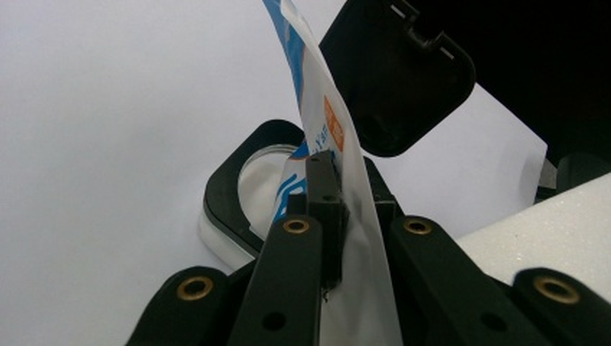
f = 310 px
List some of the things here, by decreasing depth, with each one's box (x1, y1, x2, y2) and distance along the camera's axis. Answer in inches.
black plastic part: [556, 153, 611, 193], 13.2 in
black plastic part: [320, 0, 476, 157], 6.2 in
black plastic part: [203, 120, 304, 257], 6.1 in
black plastic part: [306, 150, 349, 290], 4.0 in
black plastic part: [512, 268, 611, 346], 2.6 in
black plastic part: [127, 267, 229, 346], 2.6 in
black plastic part: [228, 215, 323, 346], 2.6 in
black plastic part: [389, 216, 549, 345], 2.5 in

